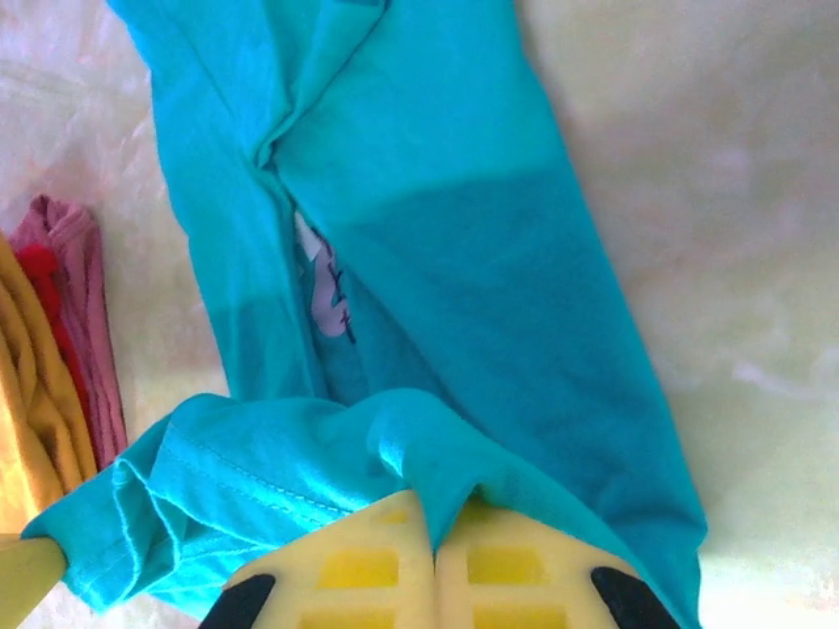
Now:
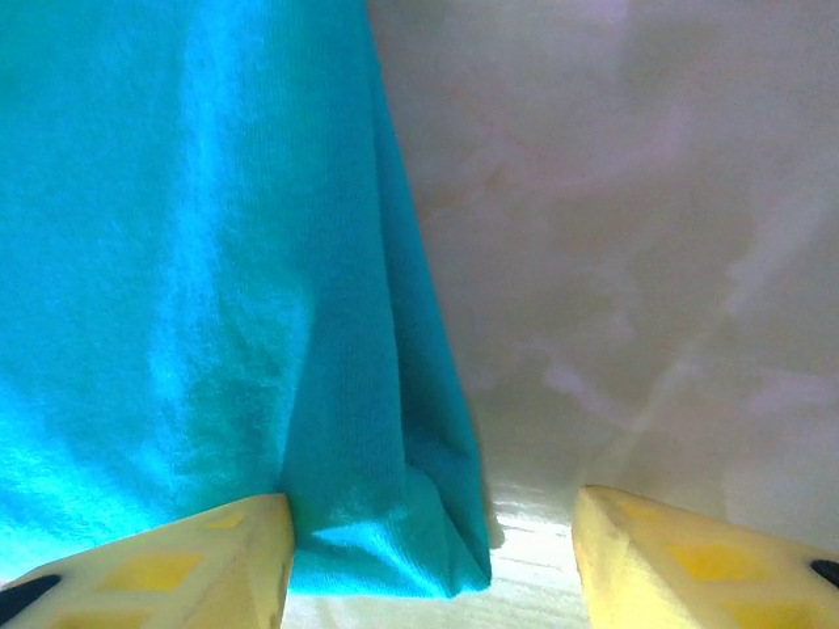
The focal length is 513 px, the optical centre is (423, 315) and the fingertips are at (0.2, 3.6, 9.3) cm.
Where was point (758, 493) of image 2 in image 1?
out of view
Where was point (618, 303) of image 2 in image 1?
[774, 322]
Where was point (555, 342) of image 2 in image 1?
[736, 351]
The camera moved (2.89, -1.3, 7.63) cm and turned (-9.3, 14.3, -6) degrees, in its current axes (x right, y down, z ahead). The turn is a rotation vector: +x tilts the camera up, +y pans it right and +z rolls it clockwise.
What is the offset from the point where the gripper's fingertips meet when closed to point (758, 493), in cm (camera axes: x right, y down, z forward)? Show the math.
Match in image 1: out of view, so can't triangulate
Depth ≈ 8.5 cm
Right of the camera = (x - centre x) × depth / focal length = (758 - 423) × 8.5 / 513 = 5.6 cm
Down from the camera = (y - centre y) × depth / focal length = (493 - 315) × 8.5 / 513 = 2.9 cm
Offset = (right, down, depth) - fingertips = (5.6, 2.9, 8.5) - (0.2, 3.6, 9.3) = (5.4, -0.7, -0.8) cm
Between the fingers? no
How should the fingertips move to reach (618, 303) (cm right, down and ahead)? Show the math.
Match in image 1: (774, 322)
Lens distortion: small
With the camera's turn undone = (774, 322) rotated by (9.3, -14.3, 6) degrees = (614, 269)
Parallax in y = 269 - 303 = -34 px
Pixels from centre = 269 - 315 = -46 px
Depth = (focal length × move down - pixels from centre × move ahead) / parallax = (513 × (-1.3) - (-46) × 7.63) / (-34) = (-666.9 - (-350.98)) / (-34) = -315.92 / (-34) = 9.3 cm
Right of the camera = (x - centre x) × depth / focal length = (618 - 423) × 9.3 / 513 = 3.5 cm
Down from the camera = (y - centre y) × depth / focal length = (303 - 315) × 9.3 / 513 = -0.2 cm
Offset = (right, down, depth) - fingertips = (3.5, -0.2, 9.3) - (0.2, 3.6, 9.3) = (3.3, -3.8, 0.0) cm
Between the fingers? no
